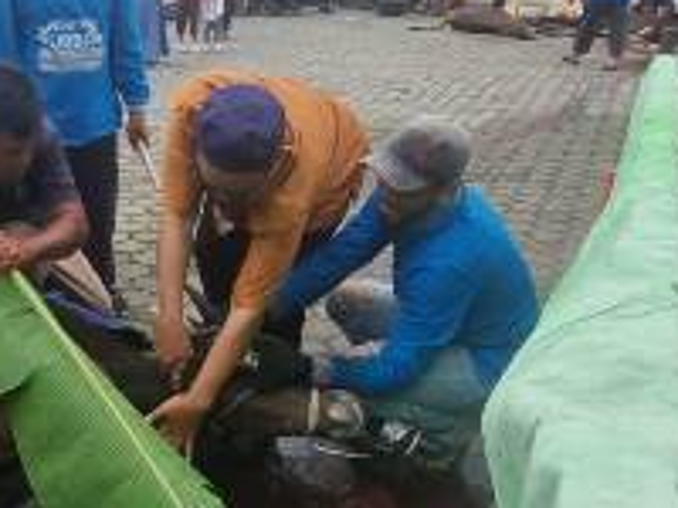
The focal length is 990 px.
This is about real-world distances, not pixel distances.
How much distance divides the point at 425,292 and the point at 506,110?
27.8ft

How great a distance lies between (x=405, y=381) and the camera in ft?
10.8

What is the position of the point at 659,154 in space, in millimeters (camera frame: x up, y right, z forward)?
(344, 1093, 3798)

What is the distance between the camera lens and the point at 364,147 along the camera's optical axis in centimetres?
389

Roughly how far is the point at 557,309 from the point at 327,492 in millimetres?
1767

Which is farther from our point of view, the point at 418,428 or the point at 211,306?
the point at 211,306

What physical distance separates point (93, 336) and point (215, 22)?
14896mm

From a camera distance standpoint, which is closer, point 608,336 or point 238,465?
point 608,336

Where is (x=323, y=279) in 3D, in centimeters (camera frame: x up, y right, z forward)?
(-10, -7, 364)

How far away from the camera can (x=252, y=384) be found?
3.35 meters

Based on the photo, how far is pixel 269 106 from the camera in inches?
121

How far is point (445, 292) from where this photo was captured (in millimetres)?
3184

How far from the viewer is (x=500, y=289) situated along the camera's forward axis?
3319mm

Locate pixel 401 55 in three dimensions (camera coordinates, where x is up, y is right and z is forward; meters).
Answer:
(3.04, 0.85, 15.95)

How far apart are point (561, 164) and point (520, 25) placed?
1089 cm

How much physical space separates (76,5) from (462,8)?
54.9 ft

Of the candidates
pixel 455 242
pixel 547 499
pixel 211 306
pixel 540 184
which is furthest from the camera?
pixel 540 184

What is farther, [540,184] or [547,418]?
[540,184]

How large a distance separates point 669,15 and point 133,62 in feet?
46.9

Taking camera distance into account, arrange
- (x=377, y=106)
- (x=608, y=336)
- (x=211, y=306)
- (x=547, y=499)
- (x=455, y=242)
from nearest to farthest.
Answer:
(x=547, y=499) → (x=608, y=336) → (x=455, y=242) → (x=211, y=306) → (x=377, y=106)

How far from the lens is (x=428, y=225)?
3300mm

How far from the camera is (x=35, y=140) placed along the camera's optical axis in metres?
3.15

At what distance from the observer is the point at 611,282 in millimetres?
1978
